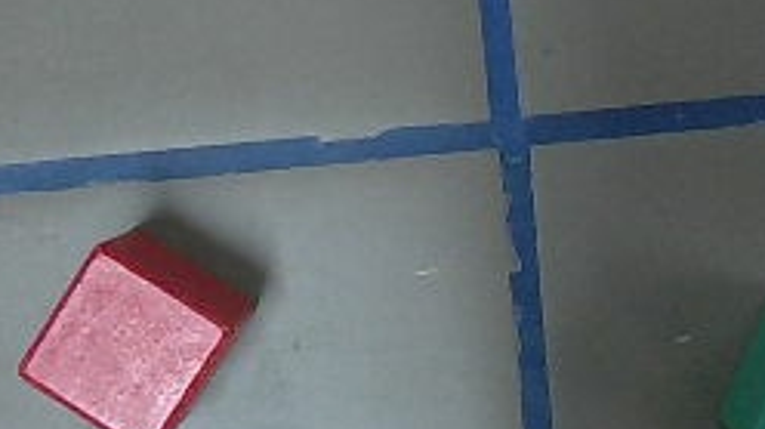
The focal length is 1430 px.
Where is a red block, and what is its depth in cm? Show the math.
Pixel: (143, 331)
Edges: (84, 418), (186, 260)
Size in pixels = √((186 - 84)² + (418 - 260)²) = 188 px
Real size ≈ 6.0 cm
Distance from the camera = focal length · real size / size in pixels = 1430 · 6.0 / 188 = 45.6 cm
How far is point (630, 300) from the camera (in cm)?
47.7
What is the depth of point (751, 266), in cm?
47.5
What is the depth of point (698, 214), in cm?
47.3
